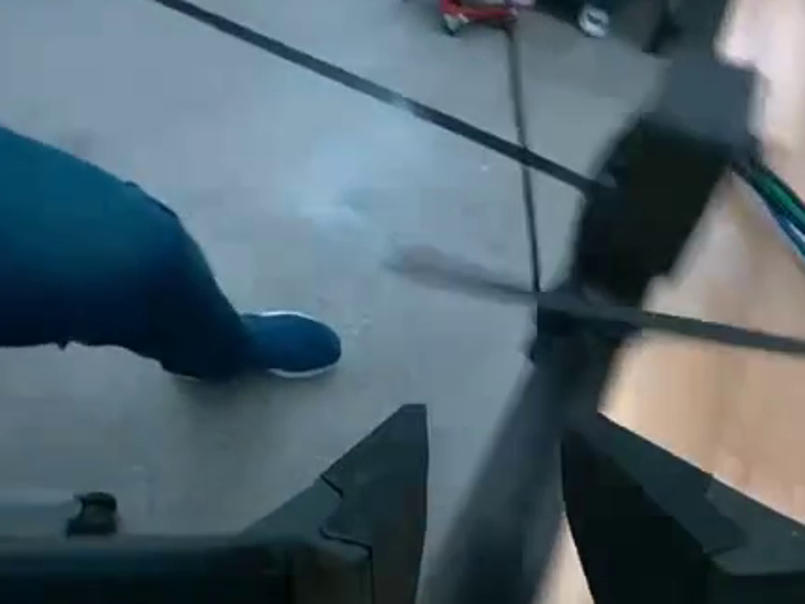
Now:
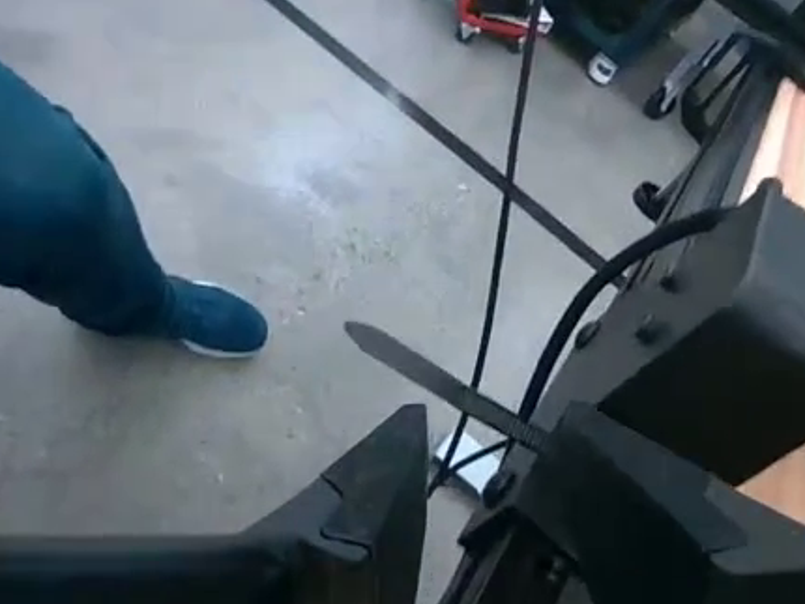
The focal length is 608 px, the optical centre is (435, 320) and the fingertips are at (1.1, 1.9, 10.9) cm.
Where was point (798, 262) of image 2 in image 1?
[692, 91]
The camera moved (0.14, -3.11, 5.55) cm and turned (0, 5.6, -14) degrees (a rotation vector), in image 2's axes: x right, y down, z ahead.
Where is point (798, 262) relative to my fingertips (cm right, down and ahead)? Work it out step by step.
Same point in image 1: (692, 91)
Lens distortion: small
Without the rotation = (692, 91) rotated by (0, -5.6, 14) degrees = (670, 159)
Parallax in x = 670 - 798 = -128 px
Pixels from centre = 670 - 435 = 235 px
Depth = (focal length × move right - pixels from centre × move ahead) / parallax = (608 × 0.14 - 235 × 5.55) / (-128) = (85.12 - 1304.25) / (-128) = -1219.13 / (-128) = 9.5 cm
Right of the camera = (x - centre x) × depth / focal length = (798 - 435) × 9.5 / 608 = 5.7 cm
Down from the camera = (y - centre y) × depth / focal length = (262 - 320) × 9.5 / 608 = -0.9 cm
Offset = (right, down, depth) - fingertips = (5.7, -0.9, 9.5) - (1.1, 1.9, 10.9) = (4.6, -2.8, -1.4) cm
Between the fingers? no
